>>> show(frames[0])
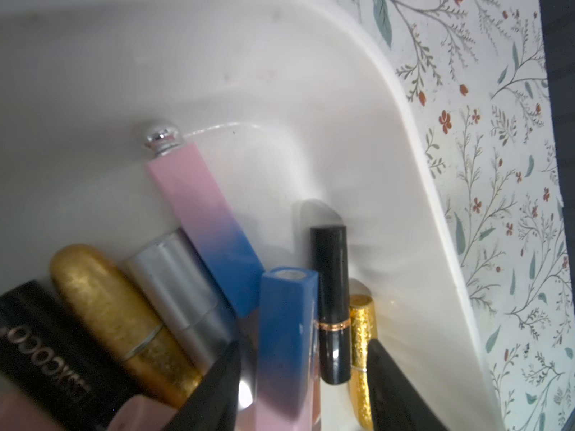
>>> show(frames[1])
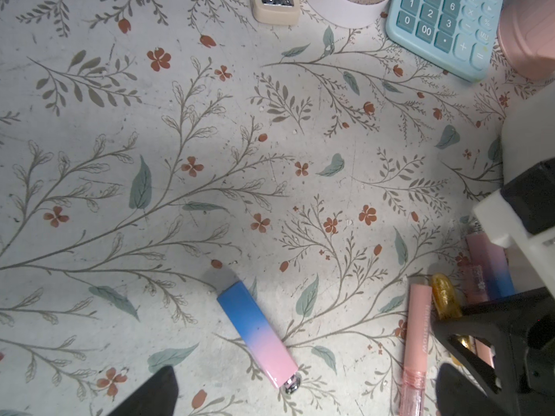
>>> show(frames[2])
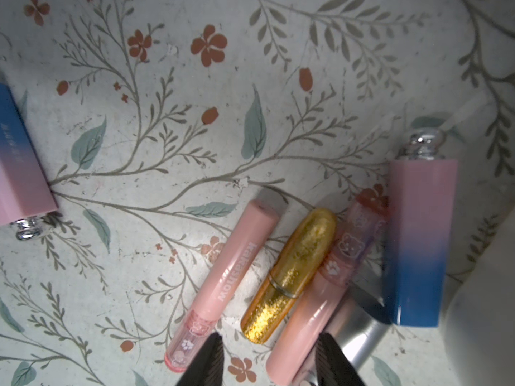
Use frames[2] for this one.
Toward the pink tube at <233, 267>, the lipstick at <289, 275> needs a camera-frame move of 3cm to the left, 0cm up and 1cm forward.
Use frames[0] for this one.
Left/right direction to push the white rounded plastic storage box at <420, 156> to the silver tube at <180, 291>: left.
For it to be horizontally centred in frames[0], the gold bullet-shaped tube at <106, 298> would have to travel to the right.
